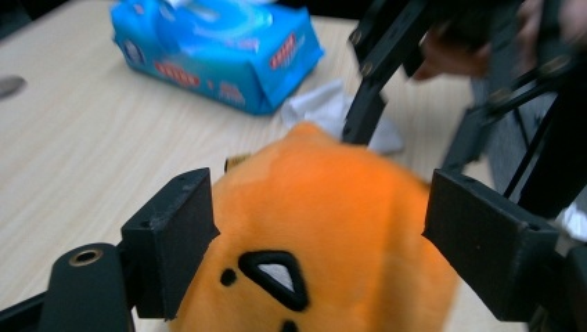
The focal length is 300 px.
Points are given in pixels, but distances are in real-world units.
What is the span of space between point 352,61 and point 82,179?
1.011 ft

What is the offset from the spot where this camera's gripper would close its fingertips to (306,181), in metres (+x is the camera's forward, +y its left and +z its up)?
(0.022, 0.004, 0.000)

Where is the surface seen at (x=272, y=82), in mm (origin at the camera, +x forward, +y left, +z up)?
(280, 20, 78)

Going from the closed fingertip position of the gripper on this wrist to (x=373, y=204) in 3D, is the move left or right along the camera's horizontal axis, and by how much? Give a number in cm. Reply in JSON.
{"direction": "right", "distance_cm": 2.5}

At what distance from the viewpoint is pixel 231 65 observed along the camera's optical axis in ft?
0.875

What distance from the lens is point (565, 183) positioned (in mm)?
406

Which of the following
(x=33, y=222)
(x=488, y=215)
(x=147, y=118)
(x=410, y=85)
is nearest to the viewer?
(x=488, y=215)

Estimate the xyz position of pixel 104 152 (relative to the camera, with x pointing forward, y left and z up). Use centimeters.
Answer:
(27.3, 17.3, 1.2)

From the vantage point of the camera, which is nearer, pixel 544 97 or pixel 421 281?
pixel 421 281

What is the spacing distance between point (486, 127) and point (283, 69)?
19.7 cm

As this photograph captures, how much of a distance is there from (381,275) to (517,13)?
0.143 m

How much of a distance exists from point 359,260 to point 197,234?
0.242ft

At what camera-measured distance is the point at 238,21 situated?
0.308 m

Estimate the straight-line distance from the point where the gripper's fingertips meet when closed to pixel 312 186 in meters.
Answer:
0.021

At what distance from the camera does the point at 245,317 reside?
0.404 feet

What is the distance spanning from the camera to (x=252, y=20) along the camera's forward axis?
313 millimetres

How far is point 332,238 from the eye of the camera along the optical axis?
12.9 cm

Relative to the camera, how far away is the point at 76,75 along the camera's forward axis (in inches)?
13.88

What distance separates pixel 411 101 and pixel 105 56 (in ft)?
1.232

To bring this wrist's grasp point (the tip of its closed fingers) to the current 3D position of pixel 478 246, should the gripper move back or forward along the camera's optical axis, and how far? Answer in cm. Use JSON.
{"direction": "back", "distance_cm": 3.7}

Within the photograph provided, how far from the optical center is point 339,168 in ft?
0.451

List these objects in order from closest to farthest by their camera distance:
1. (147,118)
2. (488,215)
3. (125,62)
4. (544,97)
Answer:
(488,215) < (147,118) < (125,62) < (544,97)

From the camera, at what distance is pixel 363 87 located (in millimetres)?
164

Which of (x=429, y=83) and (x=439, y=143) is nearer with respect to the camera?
(x=439, y=143)

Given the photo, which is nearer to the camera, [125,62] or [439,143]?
[439,143]

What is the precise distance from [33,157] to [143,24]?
162 millimetres

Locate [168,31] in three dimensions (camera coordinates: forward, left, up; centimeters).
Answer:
(29.1, 12.2, 13.2)
